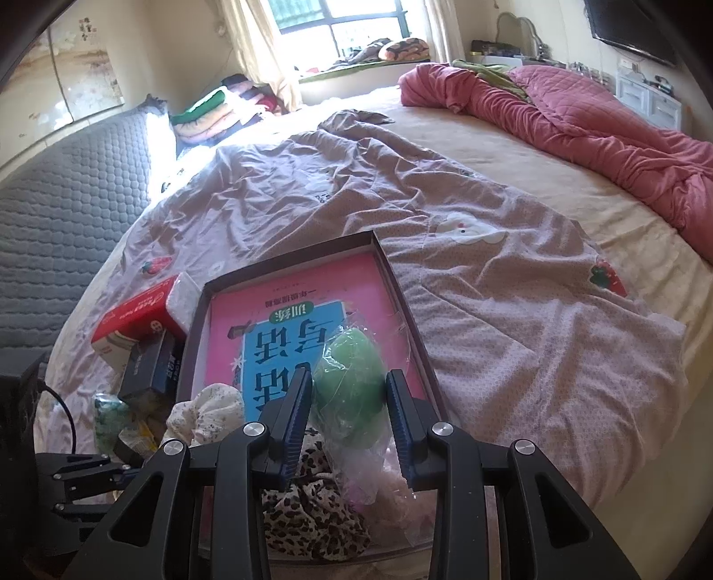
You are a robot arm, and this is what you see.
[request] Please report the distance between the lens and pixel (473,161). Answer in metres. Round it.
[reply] 0.46
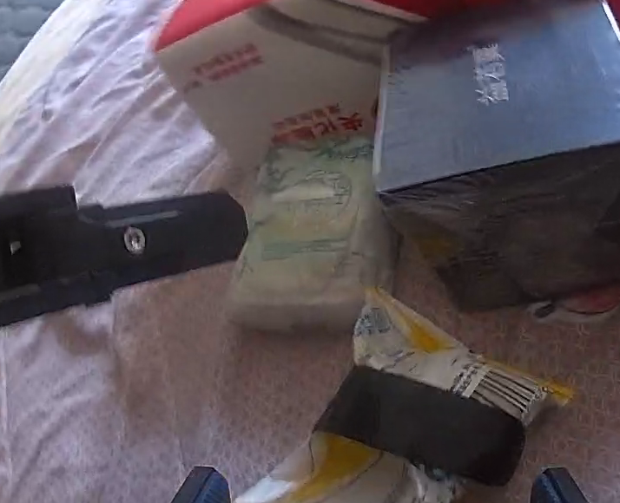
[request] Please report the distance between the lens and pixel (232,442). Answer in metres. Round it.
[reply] 0.18
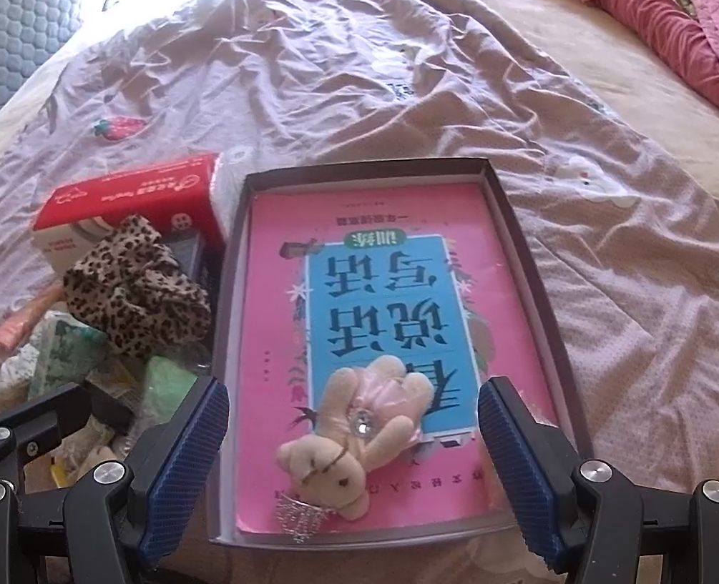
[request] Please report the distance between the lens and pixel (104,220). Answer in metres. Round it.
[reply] 0.30
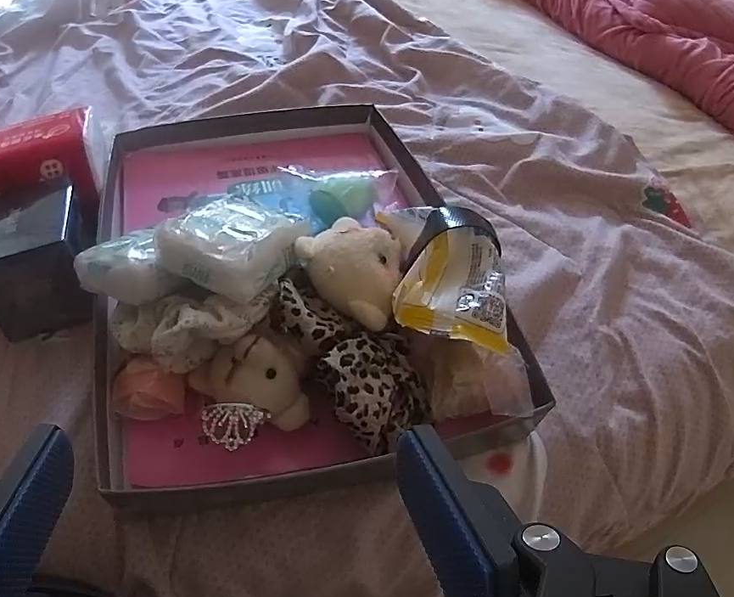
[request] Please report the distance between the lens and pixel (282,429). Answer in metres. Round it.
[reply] 0.25
